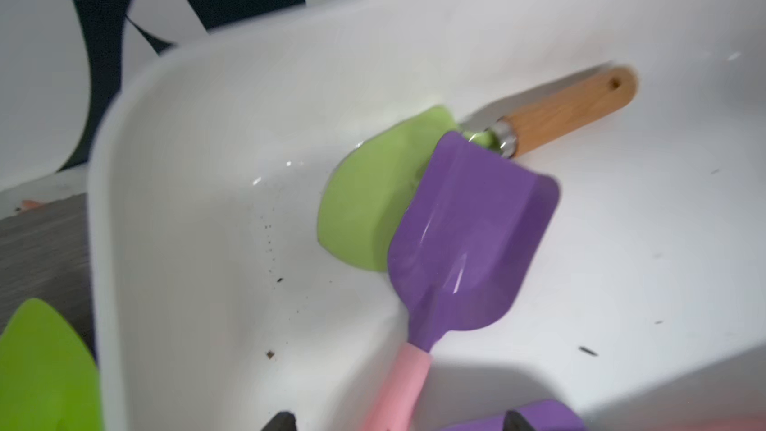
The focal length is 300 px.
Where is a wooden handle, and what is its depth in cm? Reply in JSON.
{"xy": [553, 117], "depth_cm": 15.9}
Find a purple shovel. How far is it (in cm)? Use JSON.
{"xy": [478, 215], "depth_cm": 14.0}
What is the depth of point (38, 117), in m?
0.176
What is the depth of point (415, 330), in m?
0.147
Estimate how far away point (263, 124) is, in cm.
14.2
